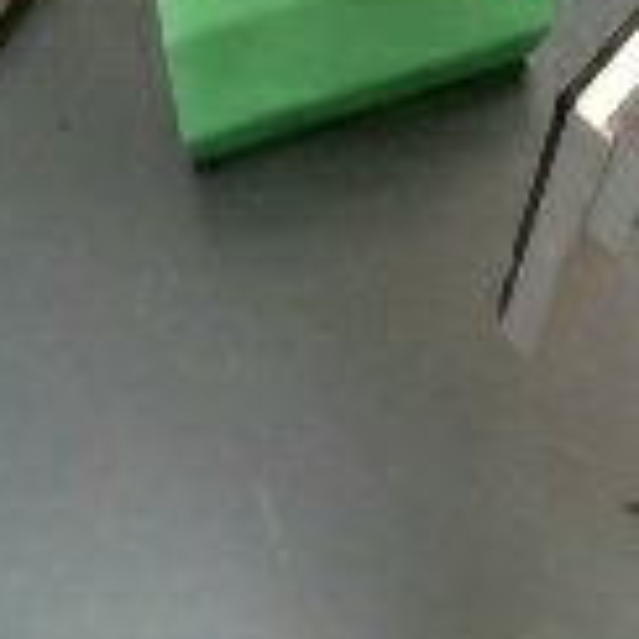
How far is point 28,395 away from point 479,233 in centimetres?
11.8

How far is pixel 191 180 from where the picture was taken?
0.226 m

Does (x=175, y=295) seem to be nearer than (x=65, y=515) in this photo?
No

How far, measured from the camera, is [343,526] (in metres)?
0.183

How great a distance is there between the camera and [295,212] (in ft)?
0.720

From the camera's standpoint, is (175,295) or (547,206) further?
(175,295)

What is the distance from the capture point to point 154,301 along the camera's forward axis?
210 millimetres

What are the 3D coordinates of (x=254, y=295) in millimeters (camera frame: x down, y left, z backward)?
(-5, 17, -209)

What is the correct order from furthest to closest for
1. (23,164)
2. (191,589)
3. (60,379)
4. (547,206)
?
1. (23,164)
2. (60,379)
3. (191,589)
4. (547,206)

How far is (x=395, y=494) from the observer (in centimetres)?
18.6

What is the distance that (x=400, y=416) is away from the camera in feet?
0.634

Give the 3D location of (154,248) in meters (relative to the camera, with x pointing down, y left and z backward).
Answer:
(-0.014, 0.044, -0.217)

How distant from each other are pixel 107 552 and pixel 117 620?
0.012 m

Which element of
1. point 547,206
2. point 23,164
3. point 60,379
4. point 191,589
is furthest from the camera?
point 23,164

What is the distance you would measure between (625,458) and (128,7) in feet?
0.580

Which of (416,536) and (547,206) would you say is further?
(416,536)

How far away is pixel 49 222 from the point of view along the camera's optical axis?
0.223 metres

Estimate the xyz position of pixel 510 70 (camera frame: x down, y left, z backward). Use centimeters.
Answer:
(-5.4, -5.5, -23.6)

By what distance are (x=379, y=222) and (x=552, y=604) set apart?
0.083 metres

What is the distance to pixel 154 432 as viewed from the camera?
0.195m

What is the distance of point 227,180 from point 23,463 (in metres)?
0.077

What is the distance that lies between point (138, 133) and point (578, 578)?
146 mm

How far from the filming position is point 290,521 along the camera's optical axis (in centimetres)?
18.4
